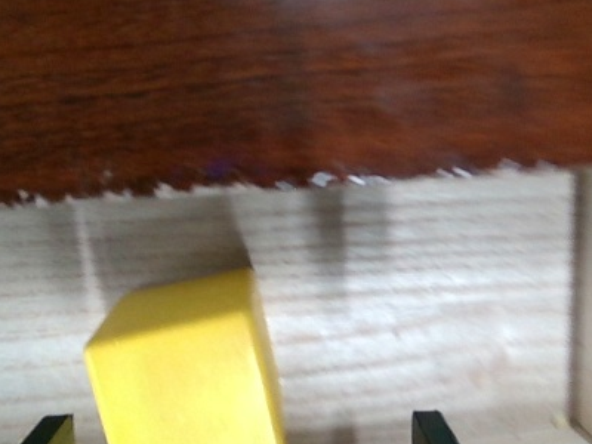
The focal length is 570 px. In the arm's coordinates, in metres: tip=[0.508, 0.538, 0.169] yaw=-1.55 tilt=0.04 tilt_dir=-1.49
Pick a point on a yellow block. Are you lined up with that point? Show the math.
Yellow block: at (188, 382)
Going straight down, the gripper lands at: (244, 422)
Gap right in the image: about -0.015 m
Gap up in the image: about 0.012 m
Image right, in the arm's axes = (cos(yaw), sin(yaw)) = (cos(-1.55), sin(-1.55)) = (0.021, -1.000)
Image up, in the arm's axes = (-sin(yaw), cos(yaw)) = (1.000, 0.021)
Move = gap right * image right + gap up * image up = -0.015 * (0.021, -1.000) + 0.012 * (1.000, 0.021) = (0.012, 0.015) m
Target = tip + move = (0.508, 0.538) + (0.012, 0.015) = (0.520, 0.553) m
Length of the move = sqrt(0.012^2 + 0.015^2) = 0.019 m
Lined up (within 0.02 m)? 0.019 < 0.02, so yes
